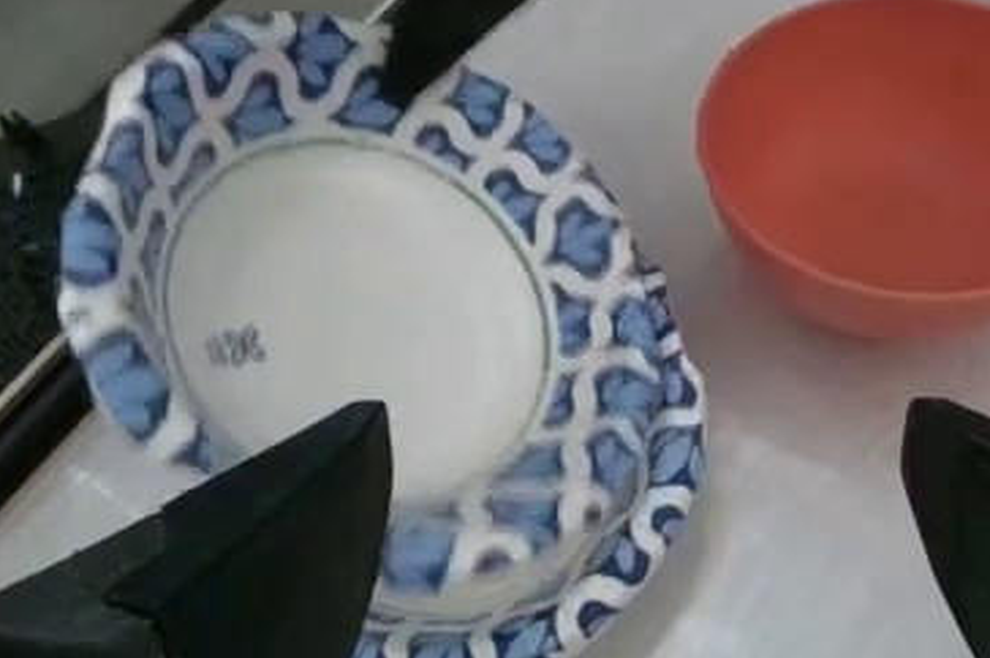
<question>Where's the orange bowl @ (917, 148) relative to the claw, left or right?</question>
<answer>Hmm, right.</answer>
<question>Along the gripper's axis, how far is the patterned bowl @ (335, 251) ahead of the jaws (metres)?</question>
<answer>Approx. 0.191 m.</answer>
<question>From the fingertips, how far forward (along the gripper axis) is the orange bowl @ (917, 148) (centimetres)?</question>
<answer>28.1 cm from the fingertips.</answer>
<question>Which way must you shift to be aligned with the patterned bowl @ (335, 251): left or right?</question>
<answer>Left, that's it.</answer>
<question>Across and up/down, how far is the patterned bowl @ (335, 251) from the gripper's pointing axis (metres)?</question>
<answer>Go 0.089 m left and 0.035 m down.</answer>
